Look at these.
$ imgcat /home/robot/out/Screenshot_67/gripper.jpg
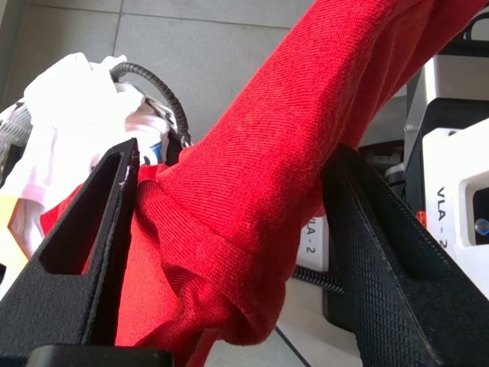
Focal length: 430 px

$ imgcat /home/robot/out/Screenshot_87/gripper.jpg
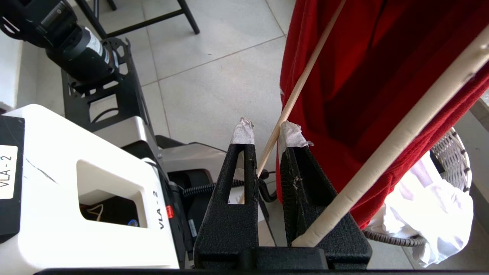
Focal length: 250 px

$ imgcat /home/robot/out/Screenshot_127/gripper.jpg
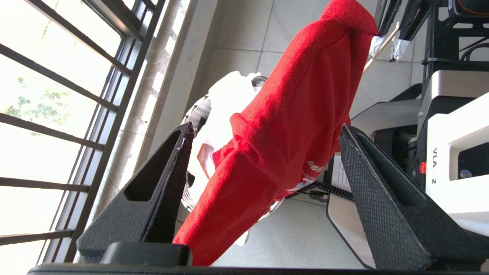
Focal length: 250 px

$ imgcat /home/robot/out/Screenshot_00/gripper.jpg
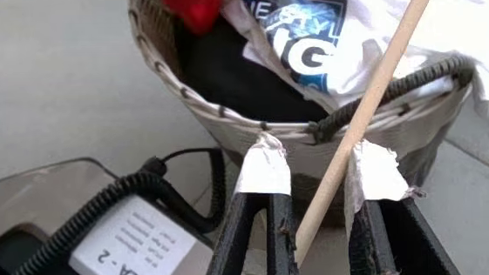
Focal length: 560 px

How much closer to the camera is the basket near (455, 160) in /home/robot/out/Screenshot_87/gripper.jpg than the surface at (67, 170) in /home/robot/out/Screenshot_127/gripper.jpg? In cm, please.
24.5 cm.
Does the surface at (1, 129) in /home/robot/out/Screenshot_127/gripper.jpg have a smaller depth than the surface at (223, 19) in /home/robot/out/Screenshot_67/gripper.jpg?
Yes.
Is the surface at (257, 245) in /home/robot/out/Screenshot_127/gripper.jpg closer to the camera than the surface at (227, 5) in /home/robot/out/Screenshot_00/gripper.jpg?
No.
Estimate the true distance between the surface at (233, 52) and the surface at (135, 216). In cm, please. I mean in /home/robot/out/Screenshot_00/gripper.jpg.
19.7 cm.
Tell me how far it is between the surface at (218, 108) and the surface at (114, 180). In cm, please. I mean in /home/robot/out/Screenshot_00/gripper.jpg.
16.9 cm.
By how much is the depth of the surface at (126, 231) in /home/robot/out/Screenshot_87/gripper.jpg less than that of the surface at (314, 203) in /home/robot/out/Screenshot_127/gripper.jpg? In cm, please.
63.0 cm.
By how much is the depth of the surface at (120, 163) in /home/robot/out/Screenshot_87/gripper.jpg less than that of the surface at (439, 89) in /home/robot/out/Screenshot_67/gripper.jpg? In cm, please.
16.2 cm.
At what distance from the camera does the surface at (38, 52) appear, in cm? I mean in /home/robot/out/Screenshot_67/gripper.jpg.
95.0 cm.
